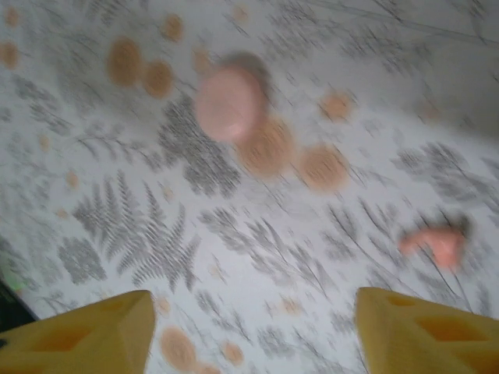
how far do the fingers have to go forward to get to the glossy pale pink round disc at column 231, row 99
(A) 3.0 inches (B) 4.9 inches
B
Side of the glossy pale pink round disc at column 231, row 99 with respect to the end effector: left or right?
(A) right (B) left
B
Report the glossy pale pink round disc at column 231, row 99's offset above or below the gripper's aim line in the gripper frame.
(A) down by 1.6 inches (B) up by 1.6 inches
B
